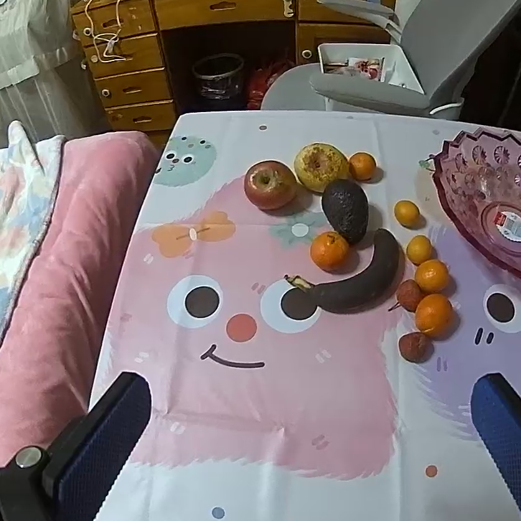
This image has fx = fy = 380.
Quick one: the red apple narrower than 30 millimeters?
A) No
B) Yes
A) No
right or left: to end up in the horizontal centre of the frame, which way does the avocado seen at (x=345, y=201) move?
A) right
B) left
B) left
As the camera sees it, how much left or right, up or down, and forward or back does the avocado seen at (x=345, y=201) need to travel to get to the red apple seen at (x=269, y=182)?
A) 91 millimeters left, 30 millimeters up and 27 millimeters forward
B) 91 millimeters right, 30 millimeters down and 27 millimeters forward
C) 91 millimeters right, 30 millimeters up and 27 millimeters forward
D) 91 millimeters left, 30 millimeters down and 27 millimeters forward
A) 91 millimeters left, 30 millimeters up and 27 millimeters forward
